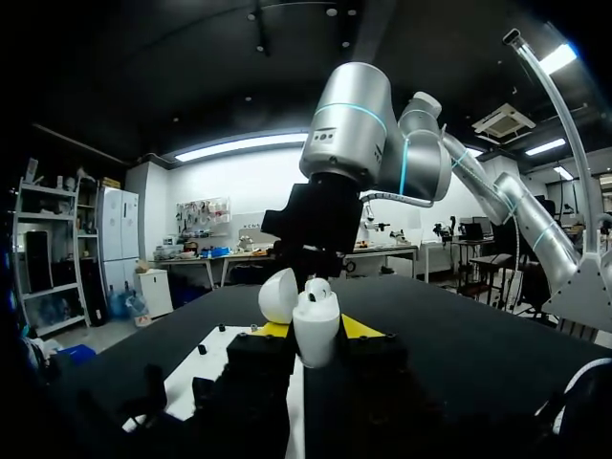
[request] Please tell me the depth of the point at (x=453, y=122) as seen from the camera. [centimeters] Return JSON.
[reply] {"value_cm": 277}
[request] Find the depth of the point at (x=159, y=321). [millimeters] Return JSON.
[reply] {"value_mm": 307}
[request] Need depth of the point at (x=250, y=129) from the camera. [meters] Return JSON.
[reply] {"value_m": 2.66}
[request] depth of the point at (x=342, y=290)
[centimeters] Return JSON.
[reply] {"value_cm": 57}
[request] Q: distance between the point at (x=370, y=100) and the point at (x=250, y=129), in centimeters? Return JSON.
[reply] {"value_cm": 314}
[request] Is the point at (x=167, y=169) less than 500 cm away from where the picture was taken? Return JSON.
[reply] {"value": true}
